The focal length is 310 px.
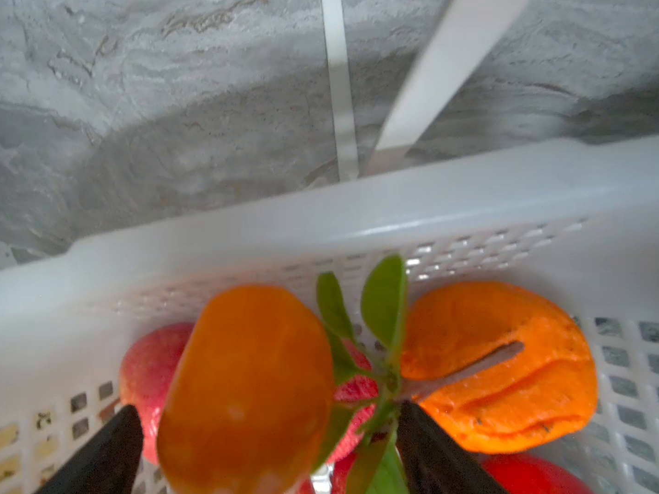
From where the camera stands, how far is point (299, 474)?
0.268 feet

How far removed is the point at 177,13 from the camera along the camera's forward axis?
0.197 metres

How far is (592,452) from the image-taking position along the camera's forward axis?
0.154 meters

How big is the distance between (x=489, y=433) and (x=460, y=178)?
9.3cm

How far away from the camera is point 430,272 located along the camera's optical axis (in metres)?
0.136

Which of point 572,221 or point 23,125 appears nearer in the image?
point 572,221

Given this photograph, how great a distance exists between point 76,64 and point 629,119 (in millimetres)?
344

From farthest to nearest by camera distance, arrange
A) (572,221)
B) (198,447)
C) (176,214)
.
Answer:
(176,214)
(572,221)
(198,447)

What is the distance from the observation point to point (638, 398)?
5.50 inches

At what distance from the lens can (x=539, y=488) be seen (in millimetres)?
142

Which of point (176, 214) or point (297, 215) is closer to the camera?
point (297, 215)

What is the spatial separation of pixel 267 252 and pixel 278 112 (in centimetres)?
13.6

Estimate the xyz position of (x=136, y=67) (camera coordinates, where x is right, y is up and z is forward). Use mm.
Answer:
(-135, 118, 194)

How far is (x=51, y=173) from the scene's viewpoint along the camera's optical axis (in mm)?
188

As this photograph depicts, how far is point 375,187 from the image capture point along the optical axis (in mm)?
87

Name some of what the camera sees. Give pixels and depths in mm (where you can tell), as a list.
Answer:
- orange fruit (246, 398)
- white basket (275, 217): 86 mm

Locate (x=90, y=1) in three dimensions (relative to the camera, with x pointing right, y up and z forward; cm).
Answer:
(-17.5, 16.9, 19.6)

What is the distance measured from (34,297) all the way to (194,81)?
16.3 cm
